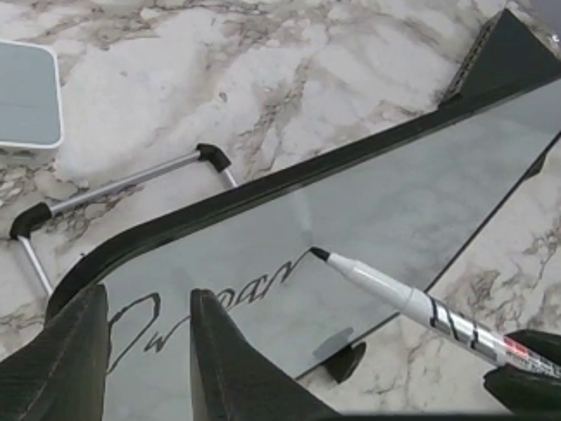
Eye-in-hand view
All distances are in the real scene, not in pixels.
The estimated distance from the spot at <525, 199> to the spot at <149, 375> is 48.7 cm.
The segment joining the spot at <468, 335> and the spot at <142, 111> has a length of 27.2 cm.
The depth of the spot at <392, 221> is 27.3 cm.
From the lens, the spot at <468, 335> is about 23.3 cm away.
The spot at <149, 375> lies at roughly 21.6 cm from the camera.
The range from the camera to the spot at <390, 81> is 58.9 cm.
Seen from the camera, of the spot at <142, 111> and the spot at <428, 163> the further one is the spot at <142, 111>.
